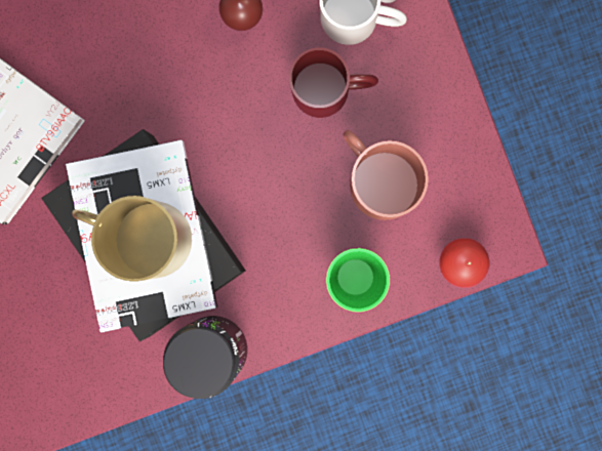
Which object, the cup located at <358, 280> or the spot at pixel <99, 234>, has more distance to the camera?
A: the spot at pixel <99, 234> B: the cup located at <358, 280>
B: the cup located at <358, 280>
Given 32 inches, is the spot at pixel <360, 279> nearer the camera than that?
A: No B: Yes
A: No
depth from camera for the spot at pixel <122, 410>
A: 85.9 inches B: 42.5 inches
B: 42.5 inches
